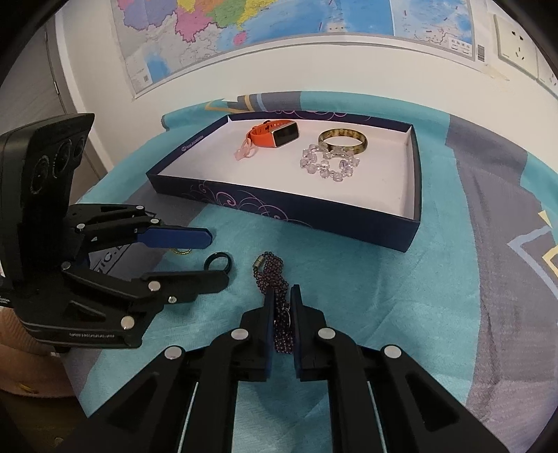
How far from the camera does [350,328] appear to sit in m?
0.110

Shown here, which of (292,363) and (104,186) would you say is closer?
(292,363)

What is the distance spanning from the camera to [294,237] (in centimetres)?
16.0

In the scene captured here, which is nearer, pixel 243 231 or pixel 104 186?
pixel 243 231

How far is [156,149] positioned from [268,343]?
1.556 feet

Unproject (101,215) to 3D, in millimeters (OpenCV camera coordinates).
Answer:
(-141, -20, 123)

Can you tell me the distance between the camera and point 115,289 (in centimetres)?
8.1

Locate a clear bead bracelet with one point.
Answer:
(330, 164)

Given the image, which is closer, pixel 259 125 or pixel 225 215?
pixel 225 215

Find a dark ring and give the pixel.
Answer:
(219, 261)

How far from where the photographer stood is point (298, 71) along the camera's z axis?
288 mm

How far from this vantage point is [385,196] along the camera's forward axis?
171 millimetres

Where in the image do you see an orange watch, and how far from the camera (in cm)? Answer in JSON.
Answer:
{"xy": [276, 134], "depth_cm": 24.2}

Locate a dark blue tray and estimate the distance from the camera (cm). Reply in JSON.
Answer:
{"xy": [314, 223], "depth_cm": 15.6}

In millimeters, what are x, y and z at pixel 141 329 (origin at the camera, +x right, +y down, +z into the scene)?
(-67, 43, 81)

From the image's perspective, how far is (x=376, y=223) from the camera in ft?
0.417

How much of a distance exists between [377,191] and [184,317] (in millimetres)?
189

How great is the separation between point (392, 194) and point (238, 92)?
387mm

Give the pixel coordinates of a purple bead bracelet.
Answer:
(272, 275)

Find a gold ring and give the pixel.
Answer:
(181, 252)

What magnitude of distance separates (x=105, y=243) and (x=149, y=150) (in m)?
0.383

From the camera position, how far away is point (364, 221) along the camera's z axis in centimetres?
13.2

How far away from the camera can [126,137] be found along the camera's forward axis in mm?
698
